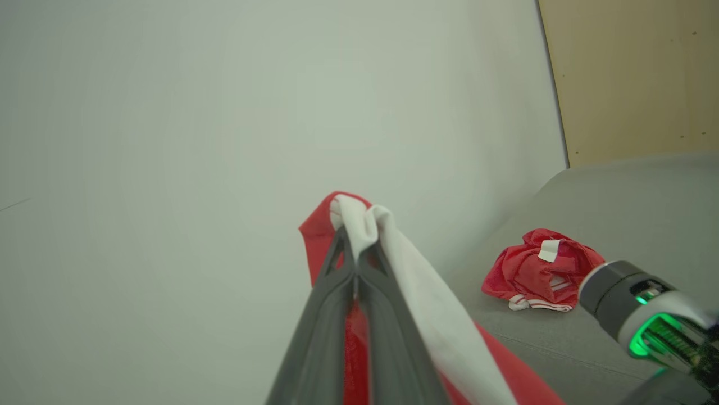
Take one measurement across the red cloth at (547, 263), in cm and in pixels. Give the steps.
Physical span ≈ 13.5 cm
Edge pixels: (529, 301), (562, 234)
Apparent span = sqrt((562 - 529)^2 + (301 - 234)^2) = 75 px
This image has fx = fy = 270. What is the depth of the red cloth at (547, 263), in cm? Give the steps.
Distance = focal length * physical span / apparent span = 270 * 13.5 / 75 = 48.6 cm
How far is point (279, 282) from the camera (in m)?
0.68
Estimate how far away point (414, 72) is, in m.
0.90
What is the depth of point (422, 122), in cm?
93.3
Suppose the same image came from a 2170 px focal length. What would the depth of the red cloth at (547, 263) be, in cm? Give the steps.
Distance = focal length * physical span / apparent span = 2170 * 13.5 / 75 = 390.6 cm
